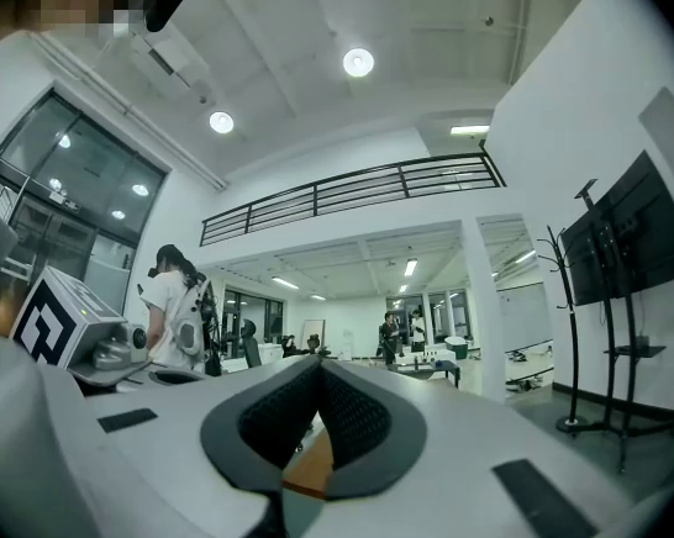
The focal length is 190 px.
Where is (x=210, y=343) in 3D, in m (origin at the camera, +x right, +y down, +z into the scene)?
(-0.711, 0.429, 0.885)

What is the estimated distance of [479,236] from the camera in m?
2.123

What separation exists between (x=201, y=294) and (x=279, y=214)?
2827 mm

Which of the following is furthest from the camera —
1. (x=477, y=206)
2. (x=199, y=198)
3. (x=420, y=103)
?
(x=199, y=198)

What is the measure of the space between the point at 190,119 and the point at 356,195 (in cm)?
478.3

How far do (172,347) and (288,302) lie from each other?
6774mm

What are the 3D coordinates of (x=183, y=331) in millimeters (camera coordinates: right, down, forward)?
(-805, 335, 778)

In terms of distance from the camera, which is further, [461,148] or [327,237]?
[461,148]

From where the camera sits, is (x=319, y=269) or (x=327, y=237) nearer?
(x=327, y=237)

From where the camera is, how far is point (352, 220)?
2711mm

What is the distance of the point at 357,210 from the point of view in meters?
2.726

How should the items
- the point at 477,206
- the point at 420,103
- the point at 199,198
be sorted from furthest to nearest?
the point at 199,198 → the point at 420,103 → the point at 477,206

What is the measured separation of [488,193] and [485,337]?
6.484 feet

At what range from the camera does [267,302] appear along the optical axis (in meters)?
6.624

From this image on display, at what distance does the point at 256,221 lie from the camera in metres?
3.541

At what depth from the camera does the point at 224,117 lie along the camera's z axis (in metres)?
2.816

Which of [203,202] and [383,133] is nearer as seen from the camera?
[383,133]

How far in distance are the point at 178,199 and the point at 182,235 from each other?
909mm

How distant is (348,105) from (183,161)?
4331mm

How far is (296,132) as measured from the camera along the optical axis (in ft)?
12.522

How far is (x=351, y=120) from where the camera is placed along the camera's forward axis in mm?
3448

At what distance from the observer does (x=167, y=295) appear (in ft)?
2.576

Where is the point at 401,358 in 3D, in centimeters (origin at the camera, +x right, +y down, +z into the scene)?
(170.6, 232.5, 450.1)
